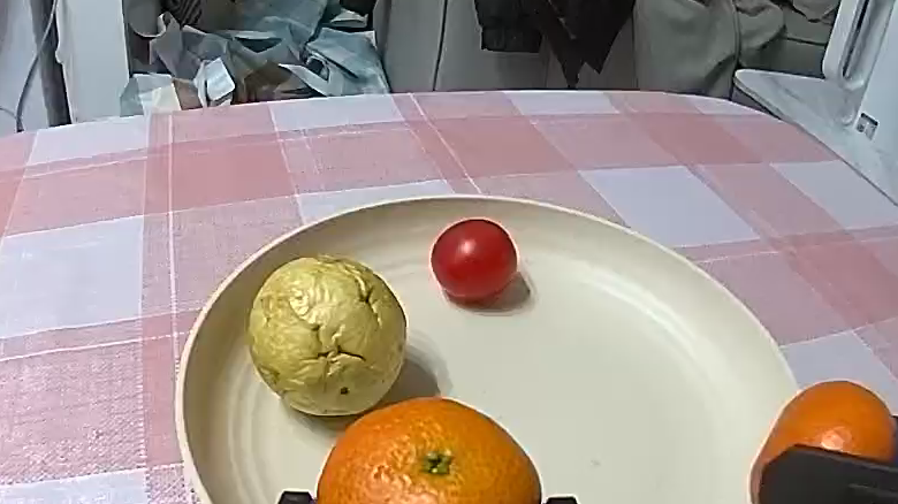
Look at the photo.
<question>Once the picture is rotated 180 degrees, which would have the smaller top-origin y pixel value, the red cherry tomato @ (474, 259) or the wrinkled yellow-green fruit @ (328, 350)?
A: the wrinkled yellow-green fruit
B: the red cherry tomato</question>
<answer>A</answer>
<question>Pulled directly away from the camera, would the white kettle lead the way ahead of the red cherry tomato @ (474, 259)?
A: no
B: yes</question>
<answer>B</answer>
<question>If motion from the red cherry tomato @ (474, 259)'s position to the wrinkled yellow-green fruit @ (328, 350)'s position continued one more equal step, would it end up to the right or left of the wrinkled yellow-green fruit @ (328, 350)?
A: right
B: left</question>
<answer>B</answer>
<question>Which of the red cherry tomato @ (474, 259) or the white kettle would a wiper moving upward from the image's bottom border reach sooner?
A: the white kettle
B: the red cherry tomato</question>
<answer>B</answer>
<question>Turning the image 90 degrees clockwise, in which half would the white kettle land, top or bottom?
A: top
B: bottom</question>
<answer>B</answer>
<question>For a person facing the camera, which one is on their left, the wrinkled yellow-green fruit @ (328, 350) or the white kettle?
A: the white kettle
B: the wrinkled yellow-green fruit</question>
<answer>A</answer>
